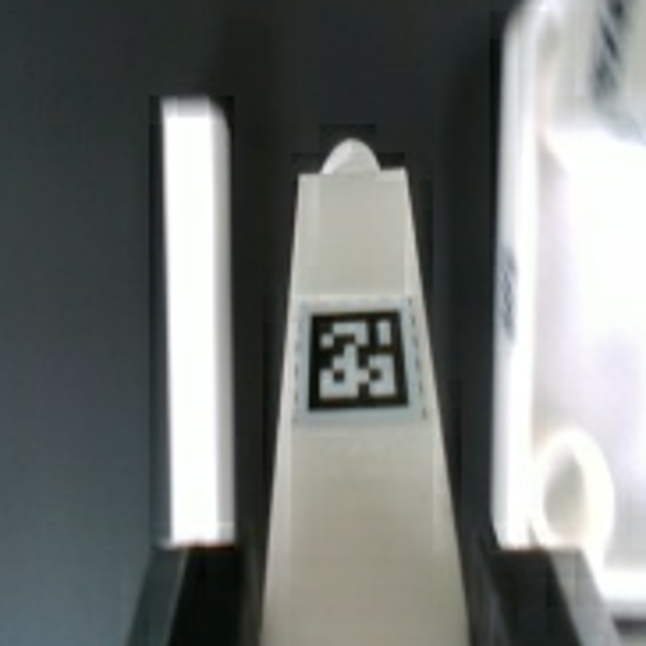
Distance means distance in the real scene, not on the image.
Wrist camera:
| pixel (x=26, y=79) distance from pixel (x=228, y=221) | 4.1 in. |
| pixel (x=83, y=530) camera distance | 11.1 in. |
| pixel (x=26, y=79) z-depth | 10.6 in. |
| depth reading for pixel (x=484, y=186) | 10.2 in. |
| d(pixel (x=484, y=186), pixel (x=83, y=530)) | 8.5 in. |
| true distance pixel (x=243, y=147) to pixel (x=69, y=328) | 3.9 in. |
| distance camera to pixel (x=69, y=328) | 10.9 in. |
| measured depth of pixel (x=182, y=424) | 9.6 in. |
